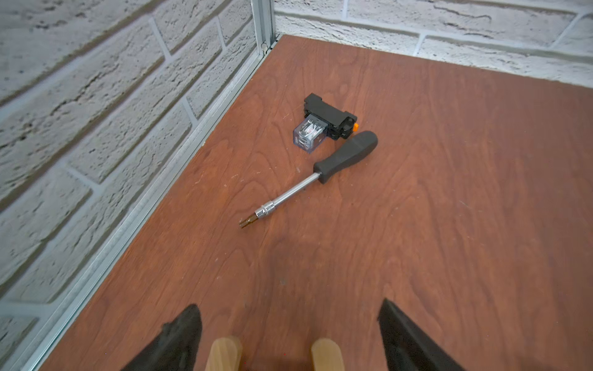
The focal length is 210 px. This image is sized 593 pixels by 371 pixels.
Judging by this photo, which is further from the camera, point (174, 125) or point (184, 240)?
point (174, 125)

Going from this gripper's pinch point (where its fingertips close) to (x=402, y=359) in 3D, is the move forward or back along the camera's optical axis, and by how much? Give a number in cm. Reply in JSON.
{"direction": "back", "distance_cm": 1.8}

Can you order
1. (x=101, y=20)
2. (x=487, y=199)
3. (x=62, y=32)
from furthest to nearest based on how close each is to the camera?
(x=487, y=199) > (x=101, y=20) > (x=62, y=32)

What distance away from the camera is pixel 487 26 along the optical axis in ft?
1.078

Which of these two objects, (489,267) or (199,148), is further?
(199,148)

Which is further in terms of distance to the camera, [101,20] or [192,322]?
[101,20]

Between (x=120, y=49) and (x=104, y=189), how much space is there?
13.9 centimetres

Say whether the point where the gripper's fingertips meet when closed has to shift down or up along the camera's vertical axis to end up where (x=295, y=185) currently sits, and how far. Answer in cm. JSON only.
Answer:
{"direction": "up", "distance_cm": 5.4}

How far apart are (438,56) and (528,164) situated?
0.239 m

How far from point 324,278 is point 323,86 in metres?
0.275

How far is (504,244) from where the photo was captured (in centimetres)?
20.3

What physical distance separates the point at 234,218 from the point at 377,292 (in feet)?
0.511

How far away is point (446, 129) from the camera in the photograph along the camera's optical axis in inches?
11.07

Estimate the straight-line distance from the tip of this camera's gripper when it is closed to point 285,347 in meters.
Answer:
0.100

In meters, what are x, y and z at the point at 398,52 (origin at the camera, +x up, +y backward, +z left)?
(0.248, -0.399, -0.205)

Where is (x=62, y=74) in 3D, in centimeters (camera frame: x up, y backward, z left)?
(9.0, -17.3, 19.2)

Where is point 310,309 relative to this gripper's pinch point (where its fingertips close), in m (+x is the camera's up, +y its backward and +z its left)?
(-0.047, -0.085, -0.016)

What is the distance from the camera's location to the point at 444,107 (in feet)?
0.992

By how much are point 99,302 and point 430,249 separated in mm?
319

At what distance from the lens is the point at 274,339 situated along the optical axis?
171 millimetres

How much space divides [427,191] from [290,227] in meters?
0.160

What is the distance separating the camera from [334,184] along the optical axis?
0.243 m

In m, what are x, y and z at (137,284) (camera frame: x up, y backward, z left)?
(-0.085, -0.199, 0.149)

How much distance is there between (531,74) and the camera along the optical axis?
35.1 cm

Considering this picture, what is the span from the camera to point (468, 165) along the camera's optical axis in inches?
9.87

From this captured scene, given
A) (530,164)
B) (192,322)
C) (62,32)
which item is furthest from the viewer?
(530,164)

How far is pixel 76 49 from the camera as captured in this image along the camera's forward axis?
177mm
